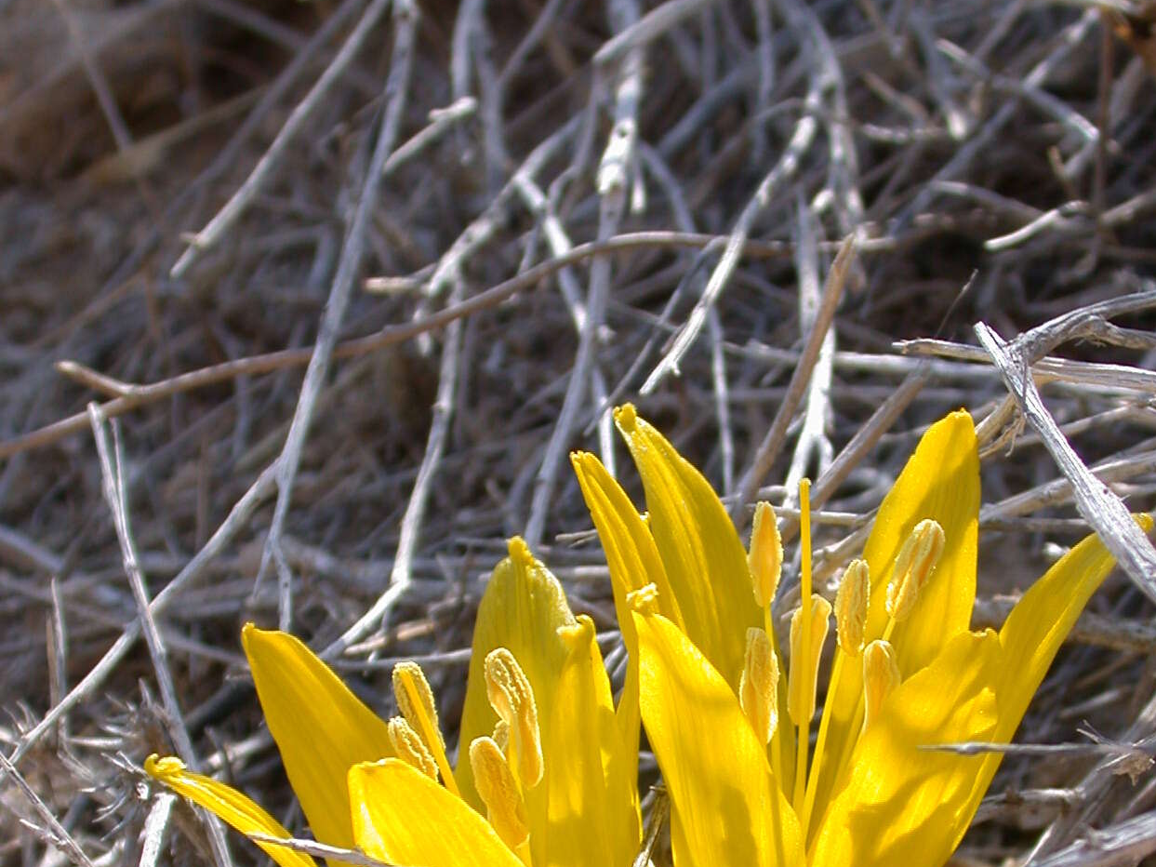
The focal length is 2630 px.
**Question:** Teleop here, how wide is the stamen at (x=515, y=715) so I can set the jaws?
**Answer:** 4 millimetres

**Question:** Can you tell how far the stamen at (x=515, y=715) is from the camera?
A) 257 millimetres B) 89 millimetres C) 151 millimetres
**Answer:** A

